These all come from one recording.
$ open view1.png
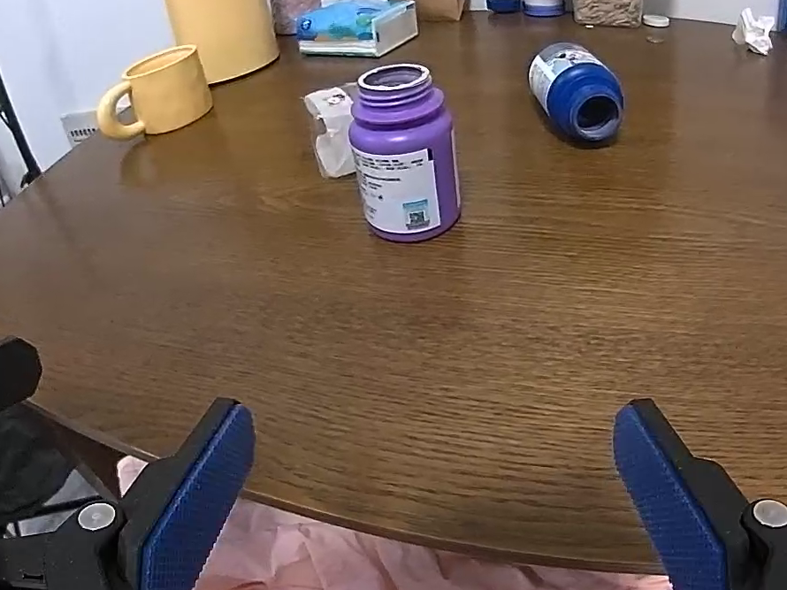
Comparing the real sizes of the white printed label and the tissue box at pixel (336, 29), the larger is the tissue box.
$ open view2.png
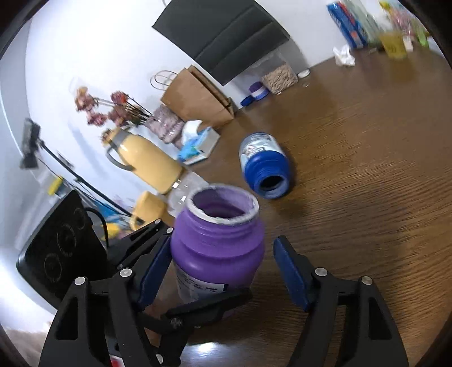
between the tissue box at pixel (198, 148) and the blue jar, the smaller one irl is the blue jar.
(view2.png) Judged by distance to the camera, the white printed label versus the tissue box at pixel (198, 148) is closer.
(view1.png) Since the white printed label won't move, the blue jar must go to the left in the image to meet it.
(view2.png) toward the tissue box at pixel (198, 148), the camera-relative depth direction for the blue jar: farther
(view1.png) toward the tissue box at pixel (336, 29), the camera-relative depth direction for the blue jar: farther
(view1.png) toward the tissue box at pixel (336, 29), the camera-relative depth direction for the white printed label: farther
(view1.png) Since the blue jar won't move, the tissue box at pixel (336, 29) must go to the right in the image to meet it.
